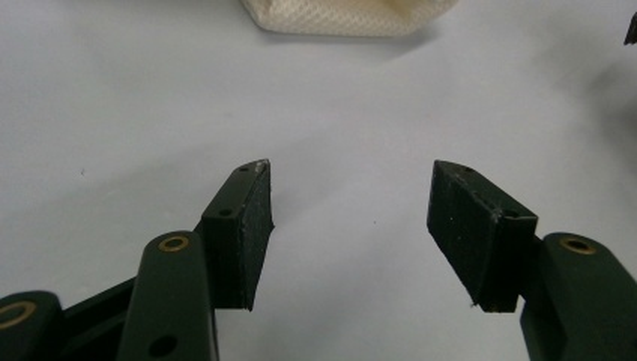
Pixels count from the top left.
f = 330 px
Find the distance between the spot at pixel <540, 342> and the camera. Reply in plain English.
Its depth is about 65 mm.
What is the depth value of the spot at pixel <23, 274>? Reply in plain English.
Estimated at 99 mm.
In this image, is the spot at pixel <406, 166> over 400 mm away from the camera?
No
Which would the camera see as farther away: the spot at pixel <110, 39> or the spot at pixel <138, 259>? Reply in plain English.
Farther: the spot at pixel <110, 39>
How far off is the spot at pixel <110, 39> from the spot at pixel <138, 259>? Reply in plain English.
Just about 90 mm.
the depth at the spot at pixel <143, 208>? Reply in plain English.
Somewhere near 117 mm.
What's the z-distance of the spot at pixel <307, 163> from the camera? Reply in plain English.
Around 147 mm.
